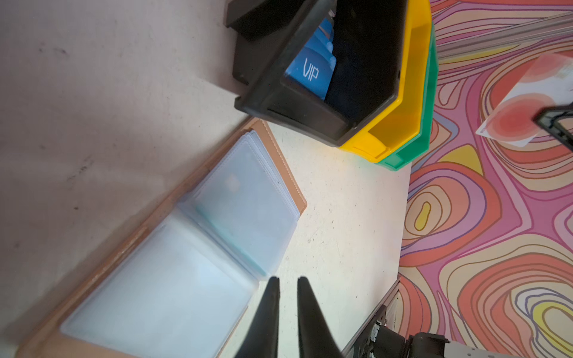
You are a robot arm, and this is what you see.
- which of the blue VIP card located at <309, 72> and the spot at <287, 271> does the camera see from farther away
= spot at <287, 271>
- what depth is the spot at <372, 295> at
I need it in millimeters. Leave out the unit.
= 457
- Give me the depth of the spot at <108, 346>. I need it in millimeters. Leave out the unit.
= 93
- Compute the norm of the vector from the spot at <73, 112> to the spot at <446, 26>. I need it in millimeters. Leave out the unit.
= 847
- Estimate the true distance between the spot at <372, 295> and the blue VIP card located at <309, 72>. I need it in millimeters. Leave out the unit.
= 476
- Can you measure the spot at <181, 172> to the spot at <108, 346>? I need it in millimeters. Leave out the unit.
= 83
